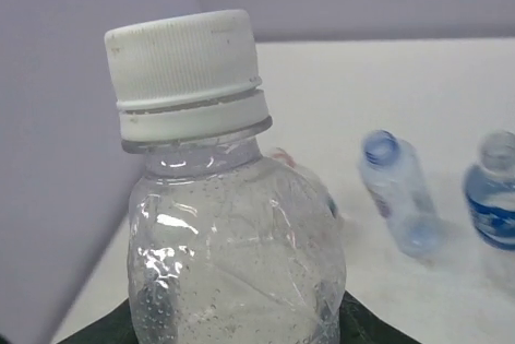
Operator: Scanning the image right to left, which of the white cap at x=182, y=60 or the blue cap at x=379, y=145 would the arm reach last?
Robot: The white cap
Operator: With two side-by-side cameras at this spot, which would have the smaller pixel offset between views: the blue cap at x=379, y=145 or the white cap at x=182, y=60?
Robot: The blue cap
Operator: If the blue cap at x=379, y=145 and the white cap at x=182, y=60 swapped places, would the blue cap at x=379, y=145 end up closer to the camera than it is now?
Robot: Yes
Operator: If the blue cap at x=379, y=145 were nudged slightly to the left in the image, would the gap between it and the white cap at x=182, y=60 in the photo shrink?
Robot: Yes
